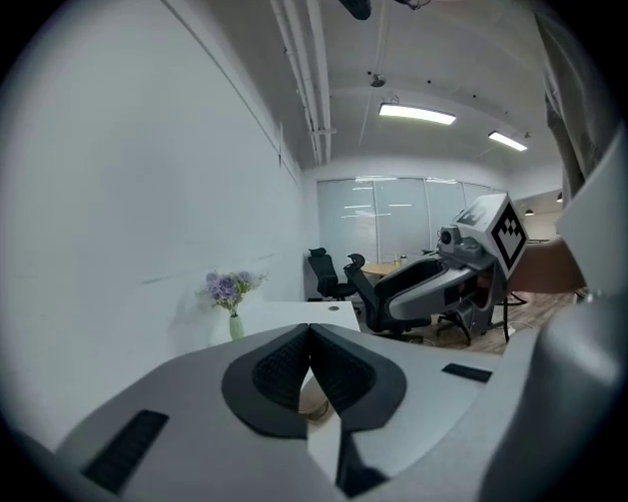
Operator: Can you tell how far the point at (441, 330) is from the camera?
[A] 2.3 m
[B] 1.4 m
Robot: B
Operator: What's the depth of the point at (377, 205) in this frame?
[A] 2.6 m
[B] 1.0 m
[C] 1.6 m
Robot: A
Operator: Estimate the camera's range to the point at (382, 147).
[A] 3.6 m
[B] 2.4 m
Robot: B
